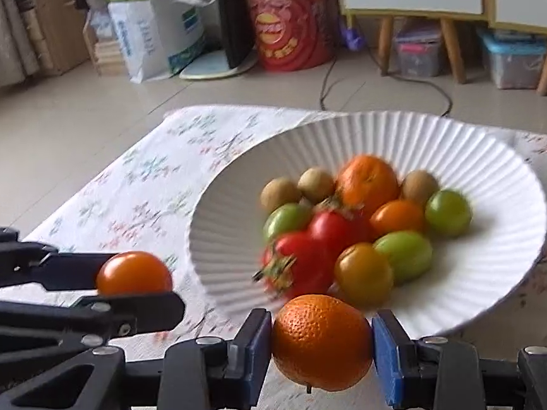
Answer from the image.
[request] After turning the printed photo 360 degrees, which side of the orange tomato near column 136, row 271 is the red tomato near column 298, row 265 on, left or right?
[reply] right
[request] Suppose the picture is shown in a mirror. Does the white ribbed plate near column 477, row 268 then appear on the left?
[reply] yes
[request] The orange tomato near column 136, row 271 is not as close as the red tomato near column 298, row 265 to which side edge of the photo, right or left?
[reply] right
